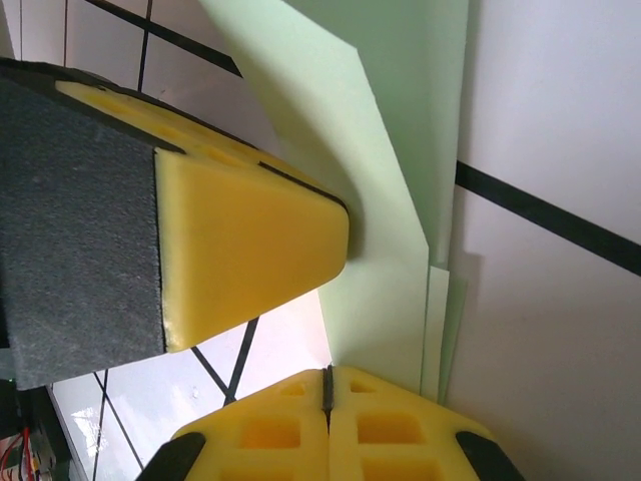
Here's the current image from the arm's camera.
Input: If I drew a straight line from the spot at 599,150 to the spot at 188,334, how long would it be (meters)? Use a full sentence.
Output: The distance separating the spot at 599,150 and the spot at 188,334 is roughly 0.072 meters.
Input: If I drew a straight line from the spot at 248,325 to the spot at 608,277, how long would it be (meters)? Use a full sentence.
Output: The distance separating the spot at 248,325 and the spot at 608,277 is roughly 0.095 meters.
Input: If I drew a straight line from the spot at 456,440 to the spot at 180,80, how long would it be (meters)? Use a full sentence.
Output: The distance separating the spot at 456,440 and the spot at 180,80 is roughly 0.136 meters.
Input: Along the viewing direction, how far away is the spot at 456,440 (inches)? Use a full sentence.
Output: The depth of the spot at 456,440 is 2.4 inches.
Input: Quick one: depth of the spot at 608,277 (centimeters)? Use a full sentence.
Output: From where the picture was taken, the spot at 608,277 is about 6.0 centimeters away.
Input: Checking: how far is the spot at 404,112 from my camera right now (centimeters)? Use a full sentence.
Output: From where the picture was taken, the spot at 404,112 is about 7.6 centimeters away.
